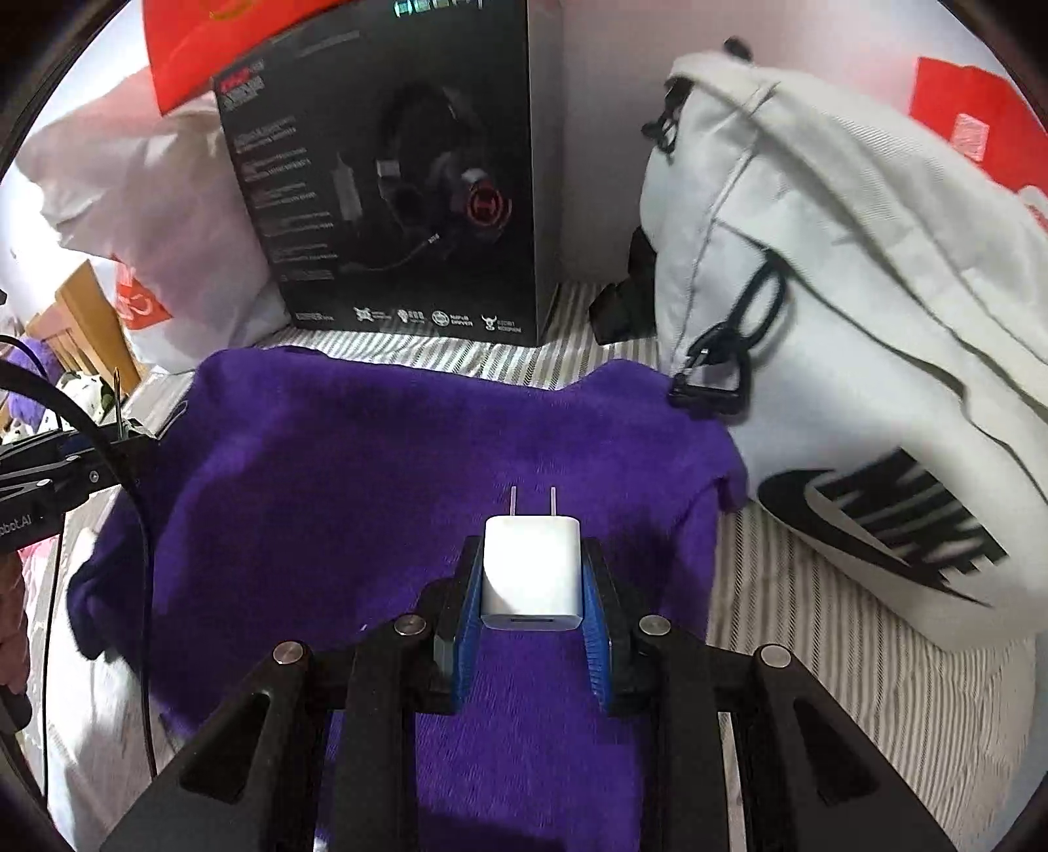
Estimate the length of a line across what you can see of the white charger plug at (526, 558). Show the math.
Real size ≈ 2.6 cm
Opposite edges: (483, 557), (580, 560)
Size in the image = sqrt((580 - 483)^2 + (560 - 557)^2) = 97 px
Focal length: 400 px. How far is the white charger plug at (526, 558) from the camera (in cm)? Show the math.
Distance = focal length * real size / size in the image = 400 * 2.6 / 97 = 10.7 cm
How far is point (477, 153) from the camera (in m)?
0.16
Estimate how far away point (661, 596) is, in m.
0.15
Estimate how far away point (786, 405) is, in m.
0.13
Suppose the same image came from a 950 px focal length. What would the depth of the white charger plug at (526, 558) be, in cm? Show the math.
Distance = focal length * real size / size in the image = 950 * 2.6 / 97 = 25.5 cm
